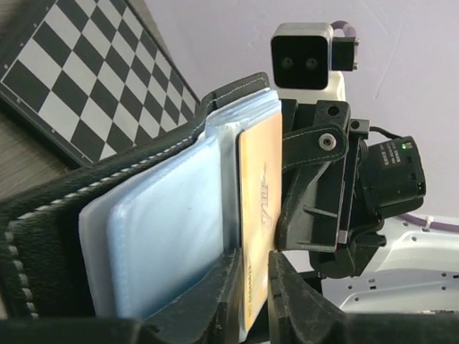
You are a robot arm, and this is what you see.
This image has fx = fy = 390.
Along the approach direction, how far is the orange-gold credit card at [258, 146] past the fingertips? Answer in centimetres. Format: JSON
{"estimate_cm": 3.4}
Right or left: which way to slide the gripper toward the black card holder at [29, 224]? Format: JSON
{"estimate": "left"}
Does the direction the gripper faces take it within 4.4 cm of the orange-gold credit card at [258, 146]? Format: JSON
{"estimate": true}
